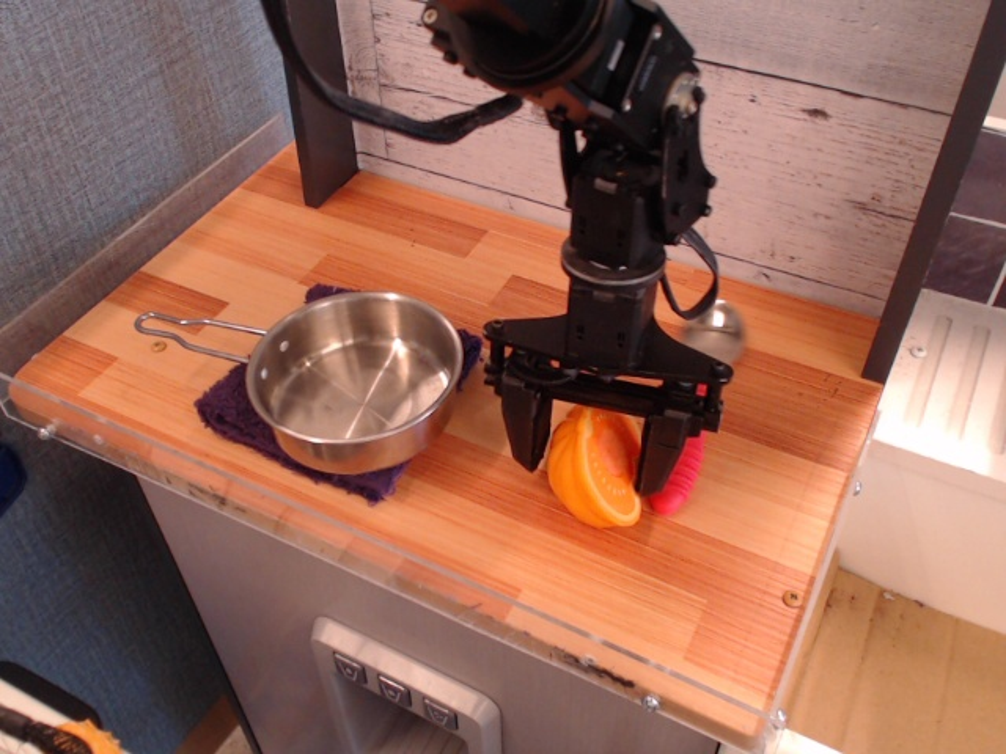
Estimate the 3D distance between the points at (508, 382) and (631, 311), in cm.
6.5
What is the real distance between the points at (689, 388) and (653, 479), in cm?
4.6
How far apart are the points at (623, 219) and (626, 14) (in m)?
0.078
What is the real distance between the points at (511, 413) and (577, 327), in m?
0.055
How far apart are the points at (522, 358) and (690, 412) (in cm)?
7.3
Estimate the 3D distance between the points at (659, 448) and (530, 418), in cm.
5.5
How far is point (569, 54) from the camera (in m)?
0.244
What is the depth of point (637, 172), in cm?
33.9
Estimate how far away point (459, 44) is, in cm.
25.2
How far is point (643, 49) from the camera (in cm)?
28.2
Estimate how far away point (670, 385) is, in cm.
39.9
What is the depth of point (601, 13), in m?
0.241
